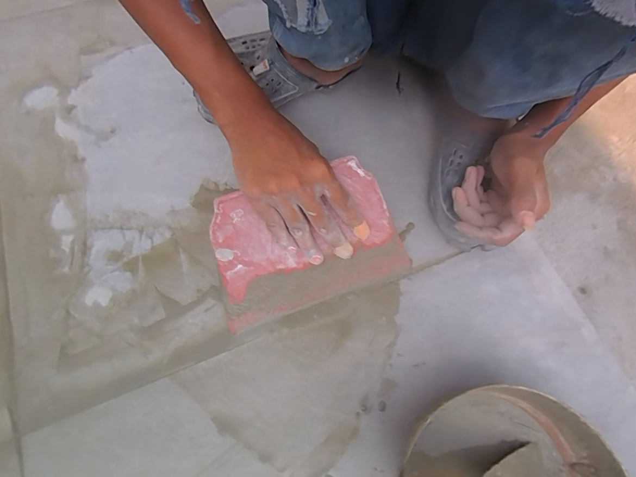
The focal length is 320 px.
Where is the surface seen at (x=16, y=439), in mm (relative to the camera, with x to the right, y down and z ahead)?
(-295, 196, 313)

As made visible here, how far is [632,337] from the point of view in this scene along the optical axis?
0.361m

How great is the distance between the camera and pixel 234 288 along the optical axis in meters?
0.341

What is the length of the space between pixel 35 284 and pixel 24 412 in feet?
0.433

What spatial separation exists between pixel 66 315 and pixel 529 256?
21.32 inches

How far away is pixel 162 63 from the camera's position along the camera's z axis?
48.1 cm

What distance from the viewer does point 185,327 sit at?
13.92 inches

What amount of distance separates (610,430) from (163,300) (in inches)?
19.30

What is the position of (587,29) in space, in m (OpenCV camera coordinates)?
(0.152, -0.118, 0.181)

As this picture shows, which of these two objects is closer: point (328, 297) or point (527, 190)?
point (527, 190)

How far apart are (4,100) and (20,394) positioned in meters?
0.398

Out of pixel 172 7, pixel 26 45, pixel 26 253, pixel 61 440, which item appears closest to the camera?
pixel 172 7

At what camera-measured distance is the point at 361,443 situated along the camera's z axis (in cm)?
32.1

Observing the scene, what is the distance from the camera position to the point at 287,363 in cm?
34.5

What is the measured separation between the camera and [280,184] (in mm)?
284

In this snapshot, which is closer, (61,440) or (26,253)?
(61,440)

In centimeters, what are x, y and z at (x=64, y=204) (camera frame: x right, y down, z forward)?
(-31.5, -4.3, 39.9)

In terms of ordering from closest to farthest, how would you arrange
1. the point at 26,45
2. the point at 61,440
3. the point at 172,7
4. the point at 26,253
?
the point at 172,7 < the point at 61,440 < the point at 26,253 < the point at 26,45

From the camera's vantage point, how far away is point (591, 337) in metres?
0.358

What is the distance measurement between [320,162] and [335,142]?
0.534 ft

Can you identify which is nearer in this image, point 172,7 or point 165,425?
point 172,7

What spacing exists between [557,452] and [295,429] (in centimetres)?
25.8

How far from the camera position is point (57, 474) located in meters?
0.301
